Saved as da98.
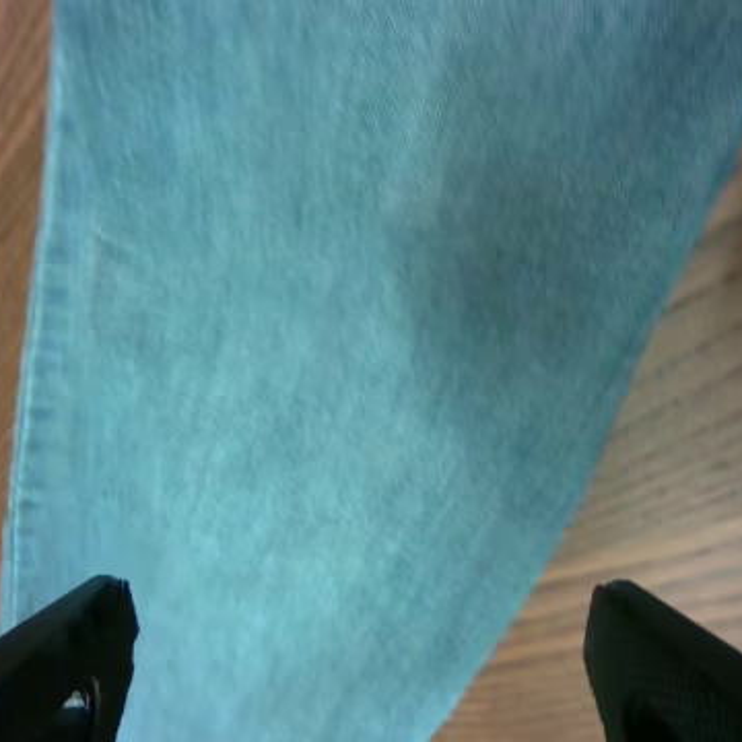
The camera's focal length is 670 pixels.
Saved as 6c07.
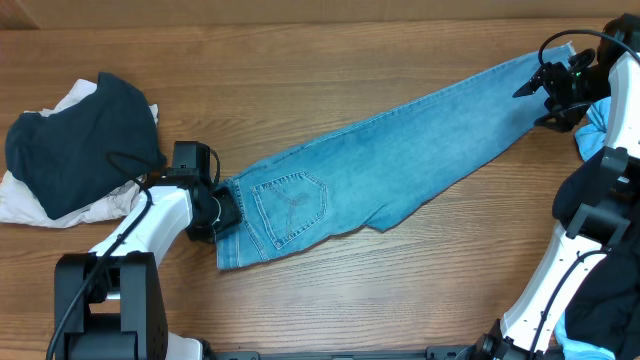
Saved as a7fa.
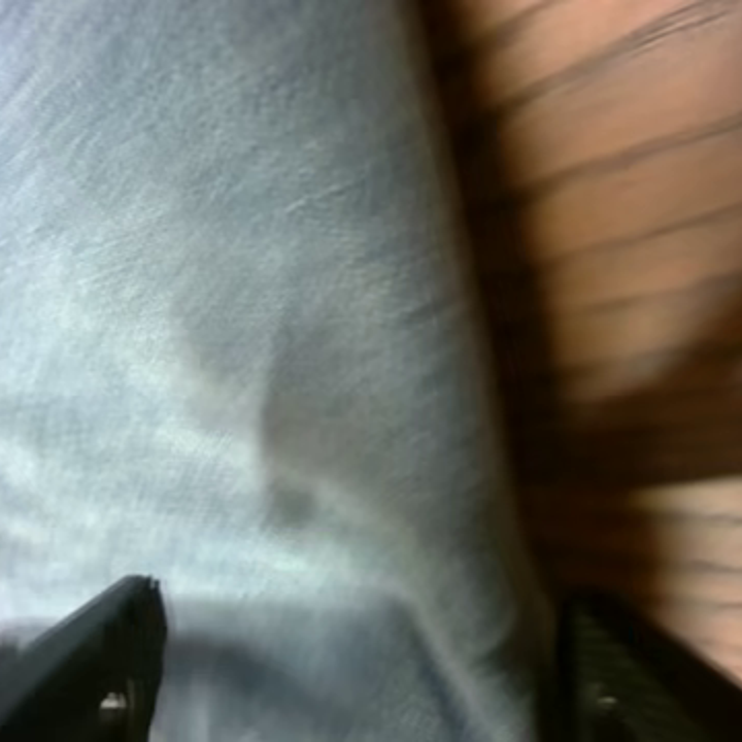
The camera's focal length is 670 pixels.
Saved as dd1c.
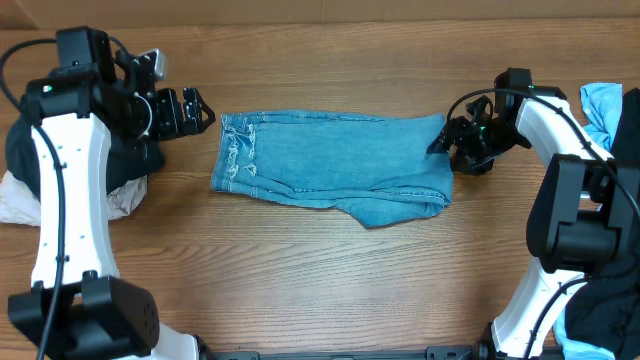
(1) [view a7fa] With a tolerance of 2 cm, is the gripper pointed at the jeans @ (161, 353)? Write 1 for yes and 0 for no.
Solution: 0
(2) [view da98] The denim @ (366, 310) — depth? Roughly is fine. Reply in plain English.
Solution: That's 19 cm.
